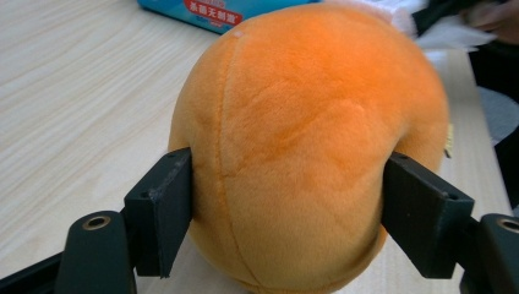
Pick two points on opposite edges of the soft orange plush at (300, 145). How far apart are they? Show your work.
Physical size ≈ 7.3 cm
Opposite edges: (193, 69), (382, 203)
Apparent size = sqrt((382 - 193)^2 + (203 - 69)^2) = 232 px
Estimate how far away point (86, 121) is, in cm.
18.1
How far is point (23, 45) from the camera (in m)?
0.221
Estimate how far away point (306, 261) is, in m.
0.072
